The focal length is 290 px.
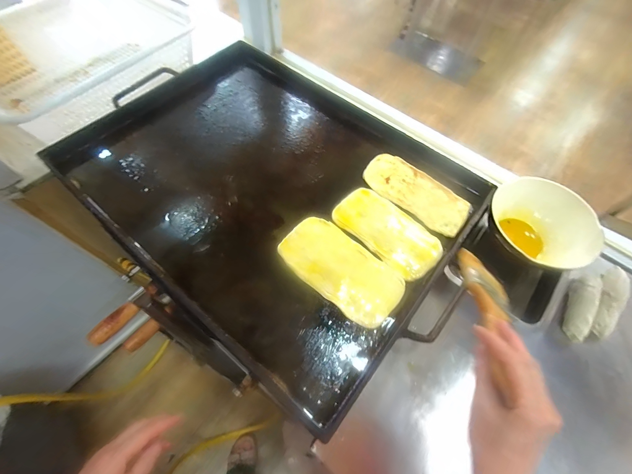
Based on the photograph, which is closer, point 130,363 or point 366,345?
point 366,345

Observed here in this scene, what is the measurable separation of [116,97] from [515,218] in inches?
32.63

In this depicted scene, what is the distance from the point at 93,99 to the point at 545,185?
86.2 centimetres

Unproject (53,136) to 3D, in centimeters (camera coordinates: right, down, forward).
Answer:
(-48.8, -18.8, 54.1)

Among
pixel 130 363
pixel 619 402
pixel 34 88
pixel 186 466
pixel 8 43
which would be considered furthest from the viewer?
pixel 130 363

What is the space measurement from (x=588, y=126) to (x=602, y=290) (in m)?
2.245

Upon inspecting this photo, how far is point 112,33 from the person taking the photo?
79.9cm

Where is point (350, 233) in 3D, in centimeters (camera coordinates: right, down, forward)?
(5.8, -0.6, 49.6)

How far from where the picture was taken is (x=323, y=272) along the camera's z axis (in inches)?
17.93

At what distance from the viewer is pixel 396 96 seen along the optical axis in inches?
76.98

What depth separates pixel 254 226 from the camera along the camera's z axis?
1.653ft

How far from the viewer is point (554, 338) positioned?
502 mm

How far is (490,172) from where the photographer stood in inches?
23.29

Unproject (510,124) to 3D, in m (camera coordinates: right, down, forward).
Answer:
(1.279, -0.737, 1.909)

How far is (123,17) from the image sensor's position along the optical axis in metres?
0.801

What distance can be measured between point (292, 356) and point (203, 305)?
149mm

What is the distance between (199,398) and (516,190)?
1.243 metres

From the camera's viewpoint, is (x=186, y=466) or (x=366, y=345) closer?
(x=366, y=345)

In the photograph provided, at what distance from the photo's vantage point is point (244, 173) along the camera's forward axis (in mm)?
557

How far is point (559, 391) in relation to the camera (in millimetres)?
461

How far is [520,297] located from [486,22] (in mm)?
2054

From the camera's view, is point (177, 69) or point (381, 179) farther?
point (177, 69)

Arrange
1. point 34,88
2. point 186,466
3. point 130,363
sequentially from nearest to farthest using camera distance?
point 34,88, point 186,466, point 130,363
